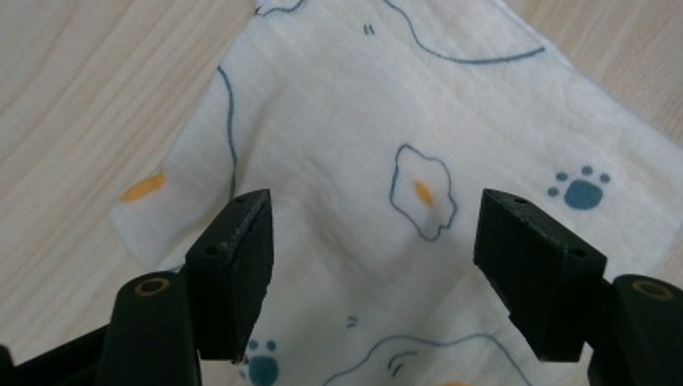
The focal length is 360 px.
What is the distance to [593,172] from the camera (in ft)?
0.424

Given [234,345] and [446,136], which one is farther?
[446,136]

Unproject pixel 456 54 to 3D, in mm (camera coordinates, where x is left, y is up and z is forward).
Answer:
(-44, 53, 137)

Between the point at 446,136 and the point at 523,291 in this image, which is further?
the point at 446,136

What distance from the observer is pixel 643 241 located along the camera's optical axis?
0.126 m

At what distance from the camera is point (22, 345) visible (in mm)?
135

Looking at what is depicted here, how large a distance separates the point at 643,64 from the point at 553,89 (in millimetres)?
34

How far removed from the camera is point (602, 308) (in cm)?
6.6

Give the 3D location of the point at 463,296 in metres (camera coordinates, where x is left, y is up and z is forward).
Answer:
(-0.043, -0.037, 0.128)

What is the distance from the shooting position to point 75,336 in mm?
134

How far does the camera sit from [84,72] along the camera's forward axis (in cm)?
14.4

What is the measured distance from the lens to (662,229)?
12.6 cm

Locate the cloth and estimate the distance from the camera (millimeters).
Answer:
[349,132], 136 millimeters

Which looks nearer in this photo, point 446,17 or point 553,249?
point 553,249

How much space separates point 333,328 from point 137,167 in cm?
9.6

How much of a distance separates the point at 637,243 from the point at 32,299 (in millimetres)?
222

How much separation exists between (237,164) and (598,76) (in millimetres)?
139

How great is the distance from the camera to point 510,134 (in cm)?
13.3
